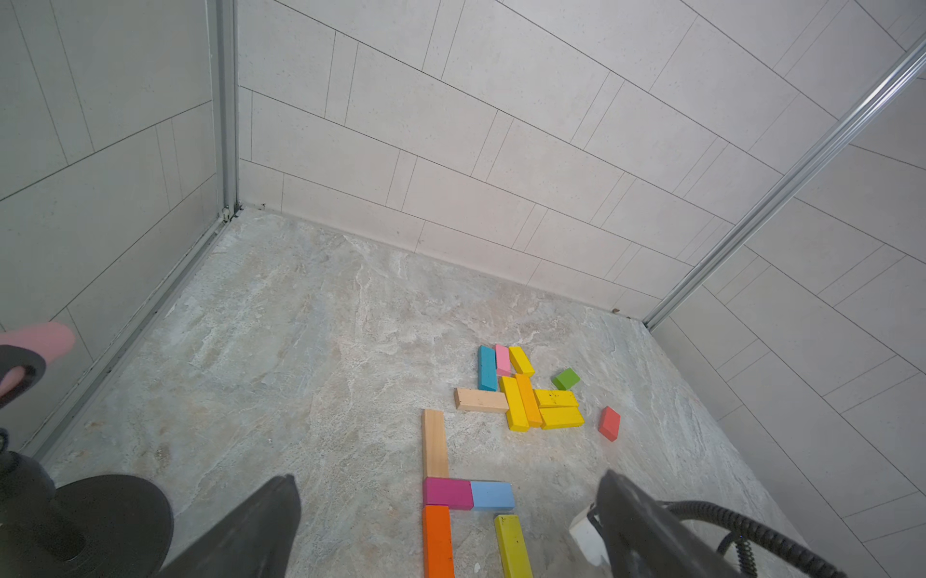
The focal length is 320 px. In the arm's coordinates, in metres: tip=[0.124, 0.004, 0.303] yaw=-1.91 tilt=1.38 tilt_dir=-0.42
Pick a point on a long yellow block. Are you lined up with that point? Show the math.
Long yellow block: pixel (516, 414)
Spot straight below the gripper: below the picture
Error right in the picture ~ 0.224 m
Error up in the picture ~ 0.248 m
Picture right, in the arm's axes = (cos(yaw), sin(yaw)) = (cos(-1.91), sin(-1.91)) = (-0.333, -0.943)
Picture up, in the arm's axes = (-sin(yaw), cos(yaw)) = (0.943, -0.333)
Move = error right * picture right + error up * picture up = 0.224 * (-0.333, -0.943) + 0.248 * (0.943, -0.333) = (0.159, -0.294) m
Goal = tip + move = (0.124, 0.004) + (0.159, -0.294) = (0.283, -0.290) m
Length of the move = sqrt(0.159**2 + (-0.294)**2) = 0.334 m
Lined up (within 0.02 m)? 0.334 >= 0.02, so no
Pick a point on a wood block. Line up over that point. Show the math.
Wood block: pixel (432, 420)
Spot straight below the gripper: below the picture
Error right in the picture ~ 0.087 m
Error up in the picture ~ 0.206 m
Picture right, in the arm's axes = (cos(yaw), sin(yaw)) = (cos(-1.91), sin(-1.91)) = (-0.333, -0.943)
Picture up, in the arm's axes = (-sin(yaw), cos(yaw)) = (0.943, -0.333)
Move = error right * picture right + error up * picture up = 0.087 * (-0.333, -0.943) + 0.206 * (0.943, -0.333) = (0.165, -0.151) m
Goal = tip + move = (0.124, 0.004) + (0.165, -0.151) = (0.289, -0.147) m
Length of the move = sqrt(0.165**2 + (-0.151)**2) = 0.224 m
Lined up already (within 0.02 m)? 0.224 >= 0.02, so no
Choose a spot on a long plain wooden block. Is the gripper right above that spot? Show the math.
Long plain wooden block: pixel (474, 400)
Spot straight below the gripper: below the picture
Error right in the picture ~ 0.152 m
Error up in the picture ~ 0.251 m
Picture right, in the arm's axes = (cos(yaw), sin(yaw)) = (cos(-1.91), sin(-1.91)) = (-0.333, -0.943)
Picture up, in the arm's axes = (-sin(yaw), cos(yaw)) = (0.943, -0.333)
Move = error right * picture right + error up * picture up = 0.152 * (-0.333, -0.943) + 0.251 * (0.943, -0.333) = (0.186, -0.227) m
Goal = tip + move = (0.124, 0.004) + (0.186, -0.227) = (0.310, -0.223) m
Length of the move = sqrt(0.186**2 + (-0.227)**2) = 0.293 m
Lined up (within 0.02 m)? 0.293 >= 0.02, so no
